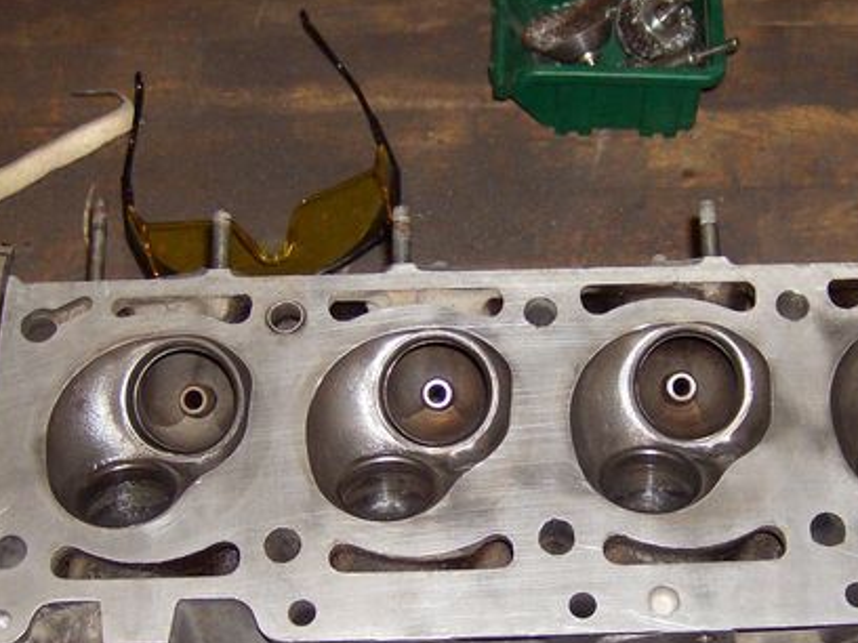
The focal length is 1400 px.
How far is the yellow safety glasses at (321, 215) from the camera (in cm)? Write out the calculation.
Opposite edges: (121, 167), (401, 167)
Physical size ≈ 13.5 cm
Size in pixels = 401 - 121 = 280 px
Depth = focal length · physical size / size in pixels = 1400 · 13.5 / 280 = 67.5 cm
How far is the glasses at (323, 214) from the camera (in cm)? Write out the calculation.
Opposite edges: (121, 169), (401, 169)
Physical size ≈ 13.6 cm
Size in pixels = 401 - 121 = 280 px
Depth = focal length · physical size / size in pixels = 1400 · 13.6 / 280 = 68.0 cm
